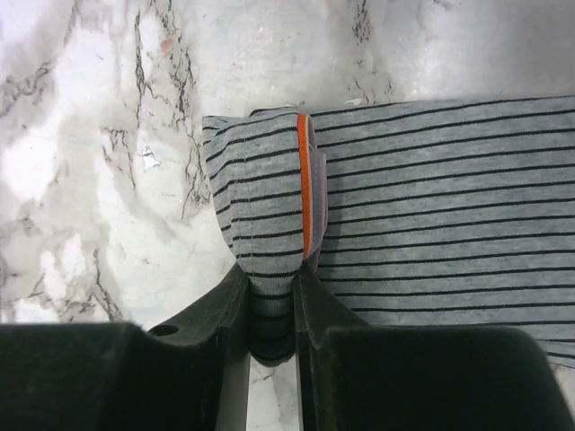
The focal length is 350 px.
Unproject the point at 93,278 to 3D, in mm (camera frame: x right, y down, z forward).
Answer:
(-102, 32, 181)

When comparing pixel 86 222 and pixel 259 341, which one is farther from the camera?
pixel 86 222

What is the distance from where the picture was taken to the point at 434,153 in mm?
132

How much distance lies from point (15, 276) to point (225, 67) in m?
0.162

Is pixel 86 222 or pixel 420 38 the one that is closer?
pixel 420 38

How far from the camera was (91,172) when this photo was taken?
0.169 meters

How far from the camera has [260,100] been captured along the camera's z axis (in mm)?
146

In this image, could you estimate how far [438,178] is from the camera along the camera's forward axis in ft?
0.435

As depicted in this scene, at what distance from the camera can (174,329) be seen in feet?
0.246

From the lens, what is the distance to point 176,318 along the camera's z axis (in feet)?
0.277

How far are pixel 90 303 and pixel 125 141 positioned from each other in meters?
0.089

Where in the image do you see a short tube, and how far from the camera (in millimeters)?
(265, 202), 110 millimeters

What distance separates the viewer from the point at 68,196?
0.174 metres

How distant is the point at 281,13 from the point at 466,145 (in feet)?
0.286

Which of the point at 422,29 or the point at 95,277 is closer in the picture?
the point at 422,29

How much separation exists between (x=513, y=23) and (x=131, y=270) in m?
0.192

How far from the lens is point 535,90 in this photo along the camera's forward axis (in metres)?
0.126

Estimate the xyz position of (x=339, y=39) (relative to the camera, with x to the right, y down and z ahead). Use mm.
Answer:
(19, -69, 135)

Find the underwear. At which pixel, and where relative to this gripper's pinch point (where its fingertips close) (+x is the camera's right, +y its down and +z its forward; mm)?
[431, 206], offset (60, -24, -15)
